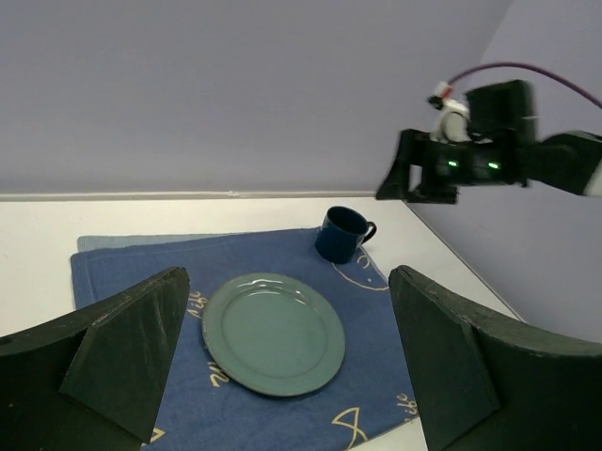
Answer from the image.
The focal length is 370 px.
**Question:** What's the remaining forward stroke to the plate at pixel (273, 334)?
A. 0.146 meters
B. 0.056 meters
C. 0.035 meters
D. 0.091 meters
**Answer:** A.

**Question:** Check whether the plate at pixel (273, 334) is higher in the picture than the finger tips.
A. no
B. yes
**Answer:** A.

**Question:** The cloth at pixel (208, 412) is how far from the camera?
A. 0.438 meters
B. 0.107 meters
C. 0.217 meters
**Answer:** A.

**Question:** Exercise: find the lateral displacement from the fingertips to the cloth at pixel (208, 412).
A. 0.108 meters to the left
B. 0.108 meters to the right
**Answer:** A.

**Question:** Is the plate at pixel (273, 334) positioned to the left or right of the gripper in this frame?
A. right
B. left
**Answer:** B.

